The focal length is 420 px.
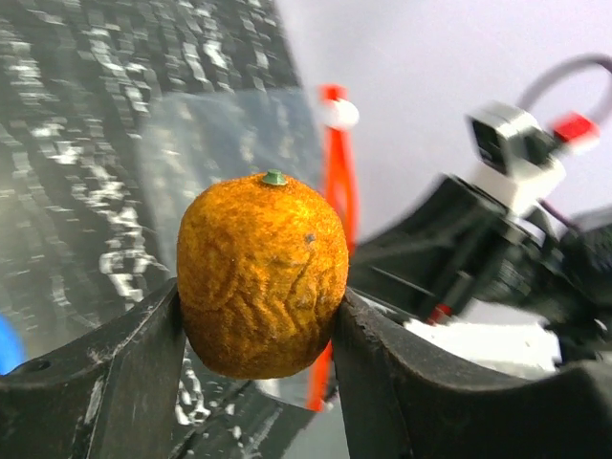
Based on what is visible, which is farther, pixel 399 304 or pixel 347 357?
pixel 399 304

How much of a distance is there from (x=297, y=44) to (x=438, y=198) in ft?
2.022

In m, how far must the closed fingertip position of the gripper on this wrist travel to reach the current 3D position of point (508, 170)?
0.224

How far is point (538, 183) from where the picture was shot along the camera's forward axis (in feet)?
0.969

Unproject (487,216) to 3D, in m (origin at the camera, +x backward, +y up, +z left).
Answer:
(-0.286, 0.008, -0.119)

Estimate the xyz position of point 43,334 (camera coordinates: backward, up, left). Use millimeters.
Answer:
(-322, -88, 219)

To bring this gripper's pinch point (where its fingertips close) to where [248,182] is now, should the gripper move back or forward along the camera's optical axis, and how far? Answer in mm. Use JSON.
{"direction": "back", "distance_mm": 32}

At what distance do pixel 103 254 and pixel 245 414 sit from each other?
0.272 metres

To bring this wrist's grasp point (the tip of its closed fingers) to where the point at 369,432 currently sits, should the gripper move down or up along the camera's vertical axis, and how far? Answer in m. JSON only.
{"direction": "down", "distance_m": 0.018}

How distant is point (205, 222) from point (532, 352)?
0.578 m

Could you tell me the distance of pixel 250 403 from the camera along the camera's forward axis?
0.523 m

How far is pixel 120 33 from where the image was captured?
44.6cm

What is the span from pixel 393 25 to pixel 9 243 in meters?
0.687

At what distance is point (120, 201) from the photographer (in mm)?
409

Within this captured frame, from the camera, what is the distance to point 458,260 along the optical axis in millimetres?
299

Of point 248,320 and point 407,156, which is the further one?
point 407,156

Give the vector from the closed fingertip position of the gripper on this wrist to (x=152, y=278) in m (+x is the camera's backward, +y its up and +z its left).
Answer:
(-0.278, -0.032, 0.146)

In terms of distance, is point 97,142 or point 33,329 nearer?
point 33,329

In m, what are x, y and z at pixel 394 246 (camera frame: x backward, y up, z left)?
(-0.306, -0.012, -0.063)

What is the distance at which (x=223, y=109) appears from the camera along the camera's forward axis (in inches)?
22.91

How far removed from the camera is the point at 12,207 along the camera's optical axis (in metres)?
0.318

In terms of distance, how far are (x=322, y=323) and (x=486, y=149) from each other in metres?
0.244

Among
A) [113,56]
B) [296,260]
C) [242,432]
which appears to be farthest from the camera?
[242,432]

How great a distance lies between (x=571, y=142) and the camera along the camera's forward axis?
28.3 cm

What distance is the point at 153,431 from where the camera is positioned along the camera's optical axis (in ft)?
0.286

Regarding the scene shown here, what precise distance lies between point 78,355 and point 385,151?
0.790m

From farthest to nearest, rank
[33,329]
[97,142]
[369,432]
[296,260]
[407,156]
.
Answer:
[407,156]
[97,142]
[33,329]
[296,260]
[369,432]
